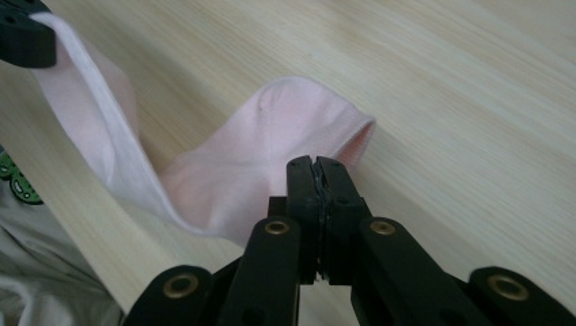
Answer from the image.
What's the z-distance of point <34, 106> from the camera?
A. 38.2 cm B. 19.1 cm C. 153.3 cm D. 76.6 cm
B. 19.1 cm

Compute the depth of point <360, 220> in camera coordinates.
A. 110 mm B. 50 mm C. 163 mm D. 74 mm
D. 74 mm

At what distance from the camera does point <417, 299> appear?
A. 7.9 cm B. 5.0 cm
B. 5.0 cm

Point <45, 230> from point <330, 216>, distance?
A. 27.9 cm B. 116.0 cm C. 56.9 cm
A. 27.9 cm

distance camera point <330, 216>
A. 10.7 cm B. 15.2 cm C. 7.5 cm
C. 7.5 cm

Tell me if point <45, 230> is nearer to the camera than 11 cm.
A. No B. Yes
A. No

